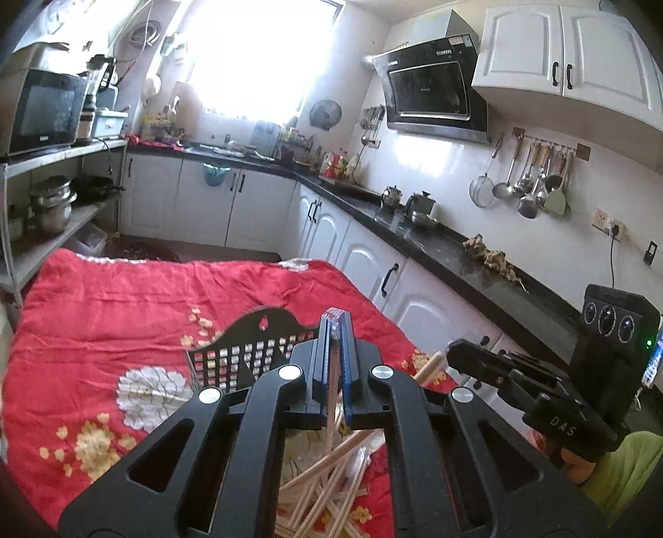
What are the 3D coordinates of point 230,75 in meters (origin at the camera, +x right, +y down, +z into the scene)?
(-0.890, -1.667, 1.678)

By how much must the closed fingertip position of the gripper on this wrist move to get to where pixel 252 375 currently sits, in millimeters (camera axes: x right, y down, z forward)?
(-81, 82, 107)

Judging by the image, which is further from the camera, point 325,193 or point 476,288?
point 325,193

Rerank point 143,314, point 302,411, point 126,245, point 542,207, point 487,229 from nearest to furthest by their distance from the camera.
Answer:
point 302,411
point 143,314
point 542,207
point 487,229
point 126,245

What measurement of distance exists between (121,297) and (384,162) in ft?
6.15

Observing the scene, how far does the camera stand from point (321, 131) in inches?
84.43

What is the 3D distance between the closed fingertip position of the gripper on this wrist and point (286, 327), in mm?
170

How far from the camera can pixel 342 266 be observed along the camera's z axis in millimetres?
1144

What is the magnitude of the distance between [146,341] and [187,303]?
4.95 inches

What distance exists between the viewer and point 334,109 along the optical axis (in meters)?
2.07

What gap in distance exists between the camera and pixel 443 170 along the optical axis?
1.33m

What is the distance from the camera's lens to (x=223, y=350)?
0.793 feet

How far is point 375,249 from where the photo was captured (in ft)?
3.13

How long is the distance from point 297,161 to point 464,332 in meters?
1.92

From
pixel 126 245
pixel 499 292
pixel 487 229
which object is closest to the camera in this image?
pixel 499 292

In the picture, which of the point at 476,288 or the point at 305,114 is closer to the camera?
the point at 476,288

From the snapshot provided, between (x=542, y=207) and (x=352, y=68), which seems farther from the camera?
(x=352, y=68)

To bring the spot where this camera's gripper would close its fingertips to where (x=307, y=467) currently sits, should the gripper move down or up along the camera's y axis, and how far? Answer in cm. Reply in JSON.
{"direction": "down", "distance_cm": 21.3}

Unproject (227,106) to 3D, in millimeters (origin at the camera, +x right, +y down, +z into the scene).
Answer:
(-902, -1372, 1792)

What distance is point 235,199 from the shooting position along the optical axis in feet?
5.40

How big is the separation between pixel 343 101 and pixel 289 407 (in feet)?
8.40

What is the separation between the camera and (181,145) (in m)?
1.46

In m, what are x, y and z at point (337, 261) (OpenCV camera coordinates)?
(0.028, -0.010, 1.190)

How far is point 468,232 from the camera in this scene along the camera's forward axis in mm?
1168

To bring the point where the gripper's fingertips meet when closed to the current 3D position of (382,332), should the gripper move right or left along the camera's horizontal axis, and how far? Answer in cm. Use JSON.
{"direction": "right", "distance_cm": 11.6}

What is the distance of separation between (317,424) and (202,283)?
0.51 metres

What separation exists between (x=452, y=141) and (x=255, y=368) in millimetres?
1528
